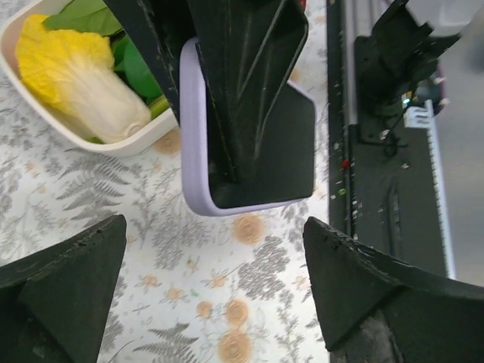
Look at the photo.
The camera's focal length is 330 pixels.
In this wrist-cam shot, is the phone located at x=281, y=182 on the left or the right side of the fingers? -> right
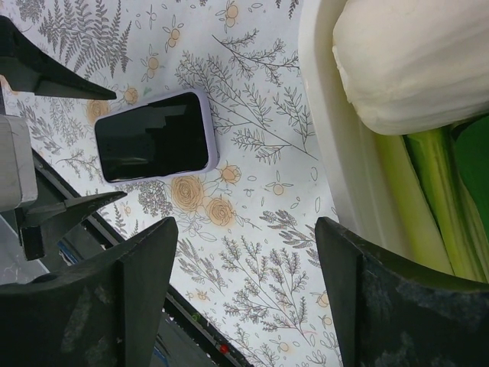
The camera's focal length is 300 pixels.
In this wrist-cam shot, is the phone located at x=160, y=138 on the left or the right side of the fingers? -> left
